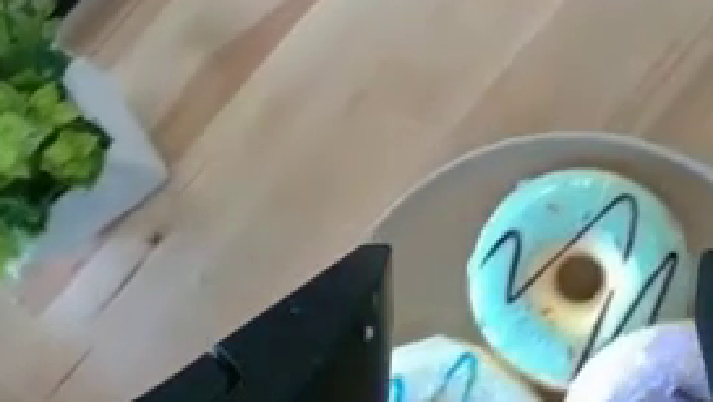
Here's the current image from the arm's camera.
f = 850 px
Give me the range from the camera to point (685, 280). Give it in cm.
It's about 30.0 centimeters away.
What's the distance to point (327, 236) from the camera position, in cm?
Maybe 38.3 centimeters.
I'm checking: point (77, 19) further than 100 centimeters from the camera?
No.
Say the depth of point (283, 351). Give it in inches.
That's 3.0 inches.
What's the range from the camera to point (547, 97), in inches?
I'd estimate 14.0 inches.
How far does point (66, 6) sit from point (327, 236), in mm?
About 177 millimeters.
